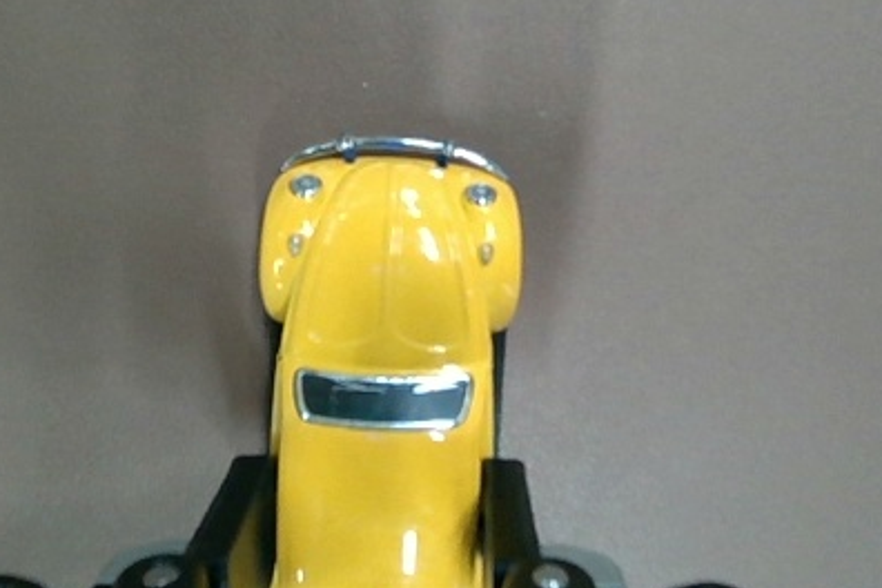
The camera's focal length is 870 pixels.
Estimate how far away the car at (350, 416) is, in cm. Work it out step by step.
Physical size ≈ 3.9 cm
Edges: (272, 416), (497, 416)
Apparent size = 497 − 272 = 225 px
Depth = focal length × physical size ÷ apparent size = 870 × 3.9 ÷ 225 = 15.1 cm
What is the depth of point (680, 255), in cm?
17.1
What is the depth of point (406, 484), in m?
0.144
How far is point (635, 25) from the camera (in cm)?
16.3
